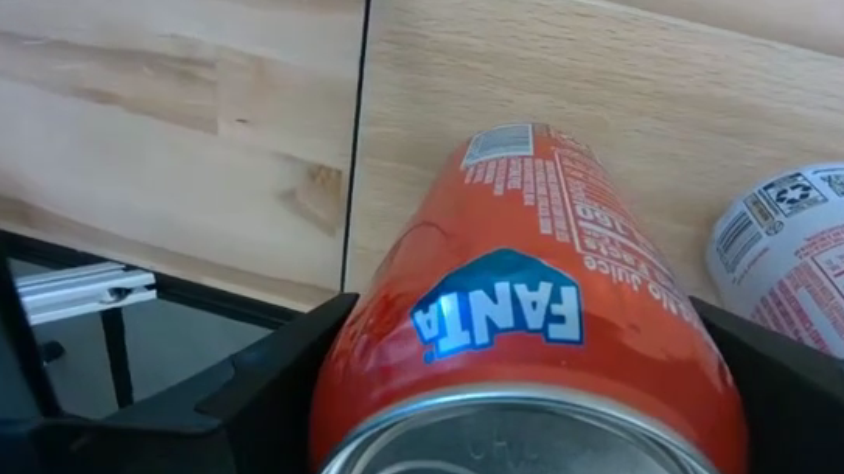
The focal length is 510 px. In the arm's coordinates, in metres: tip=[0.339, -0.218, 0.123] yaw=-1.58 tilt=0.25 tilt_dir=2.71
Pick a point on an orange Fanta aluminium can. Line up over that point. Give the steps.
Orange Fanta aluminium can: at (526, 381)
Going straight down, the gripper lands at: (526, 110)
Error right in the picture ≈ 0.001 m
Error up in the picture ≈ 0.031 m (measured in the arm's xy plane; from this camera angle, the point appears below the landing spot)
Picture right, in the arm's axes = (cos(yaw), sin(yaw)) = (cos(-1.58), sin(-1.58)) = (-0.009, -1.000)
Picture up, in the arm's axes = (-sin(yaw), cos(yaw)) = (1.000, -0.009)
Move = error right × picture right + error up × picture up = 0.001 × (-0.009, -1.000) + 0.031 × (1.000, -0.009) = (0.031, -0.001) m
Goal = tip + move = (0.339, -0.218) + (0.031, -0.001) = (0.370, -0.219) m
Length of the move = √(0.031² + (-0.001)²) = 0.031 m
Lined up to begin with (within 0.02 m)? 0.031 ≥ 0.02, so no
